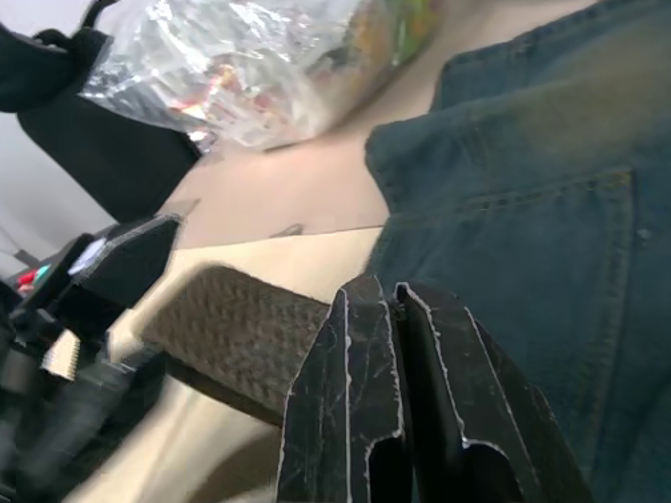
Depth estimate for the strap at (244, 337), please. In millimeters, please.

181 mm

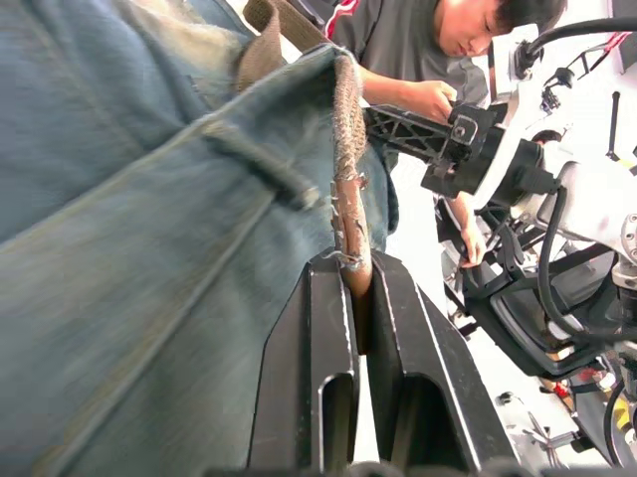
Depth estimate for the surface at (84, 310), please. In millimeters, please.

105 mm

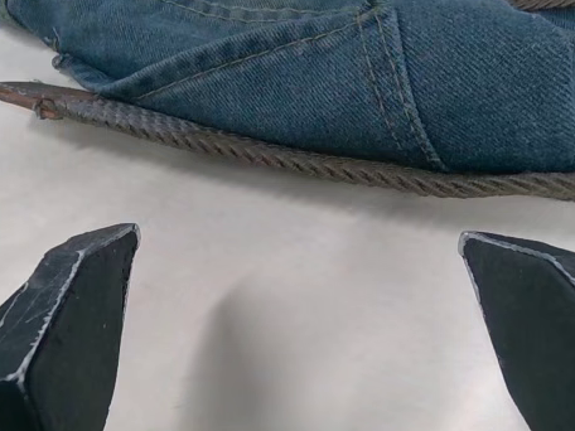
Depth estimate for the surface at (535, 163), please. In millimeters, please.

128 mm

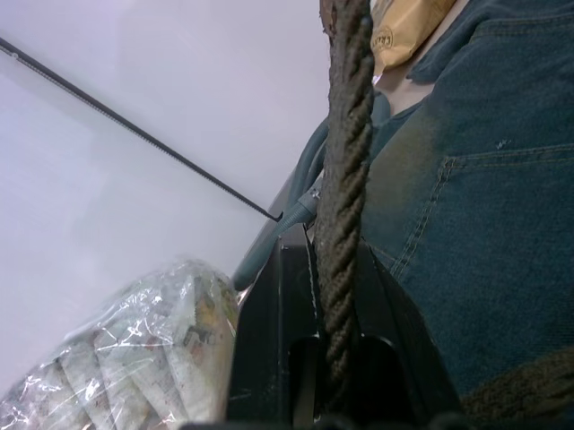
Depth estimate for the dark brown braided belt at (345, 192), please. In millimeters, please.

63 mm

